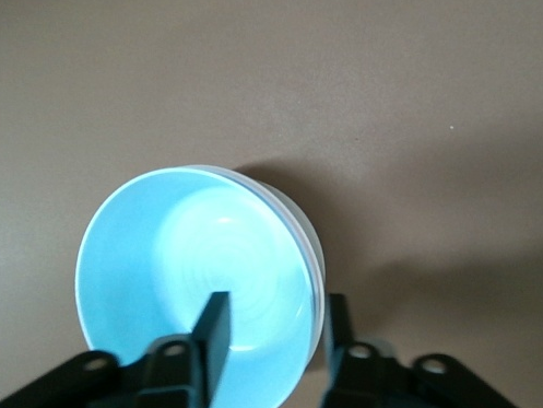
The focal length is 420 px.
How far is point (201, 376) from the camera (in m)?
0.122
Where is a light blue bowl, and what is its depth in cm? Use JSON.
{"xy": [185, 233], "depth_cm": 23.2}
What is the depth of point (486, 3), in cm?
20.4
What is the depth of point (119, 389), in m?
0.108
